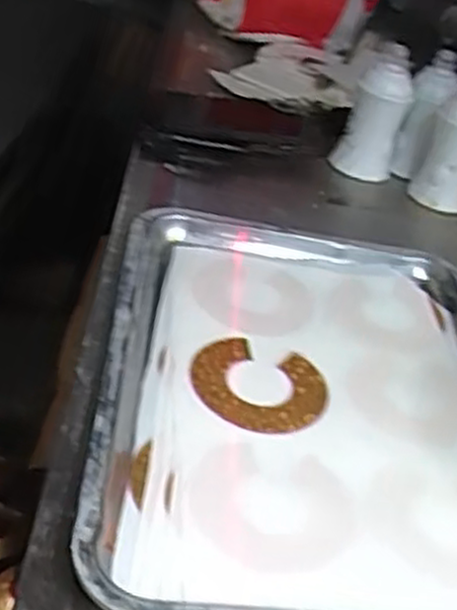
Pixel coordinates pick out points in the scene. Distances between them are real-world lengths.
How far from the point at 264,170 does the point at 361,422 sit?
327 millimetres

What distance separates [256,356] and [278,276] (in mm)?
98

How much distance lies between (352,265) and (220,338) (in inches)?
6.08

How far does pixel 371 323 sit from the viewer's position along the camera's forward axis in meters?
0.550

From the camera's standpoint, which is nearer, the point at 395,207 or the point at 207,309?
the point at 207,309

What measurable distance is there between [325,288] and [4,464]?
52.9 cm

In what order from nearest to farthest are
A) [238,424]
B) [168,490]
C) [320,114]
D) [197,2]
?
[168,490] → [238,424] → [320,114] → [197,2]

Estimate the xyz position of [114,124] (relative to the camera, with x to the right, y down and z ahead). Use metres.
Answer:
(-0.172, -0.271, 1.208)

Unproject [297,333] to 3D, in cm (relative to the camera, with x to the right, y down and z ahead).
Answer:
(4.7, 1.9, 52.4)

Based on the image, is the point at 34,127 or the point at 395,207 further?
the point at 34,127

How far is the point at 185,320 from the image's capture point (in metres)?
0.505

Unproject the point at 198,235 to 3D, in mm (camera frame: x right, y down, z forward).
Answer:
(-22, -51, 587)

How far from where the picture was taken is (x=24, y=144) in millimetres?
1363

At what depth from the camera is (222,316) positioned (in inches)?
20.35

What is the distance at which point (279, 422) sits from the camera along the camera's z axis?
0.454m

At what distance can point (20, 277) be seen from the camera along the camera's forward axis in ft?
5.105

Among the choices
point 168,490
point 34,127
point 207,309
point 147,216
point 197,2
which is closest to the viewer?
point 168,490

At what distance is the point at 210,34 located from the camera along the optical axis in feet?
3.485

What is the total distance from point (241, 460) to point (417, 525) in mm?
100

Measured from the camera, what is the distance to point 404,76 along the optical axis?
749 mm

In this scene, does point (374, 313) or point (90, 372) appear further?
point (374, 313)

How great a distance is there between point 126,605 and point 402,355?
0.273 m

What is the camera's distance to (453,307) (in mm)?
591
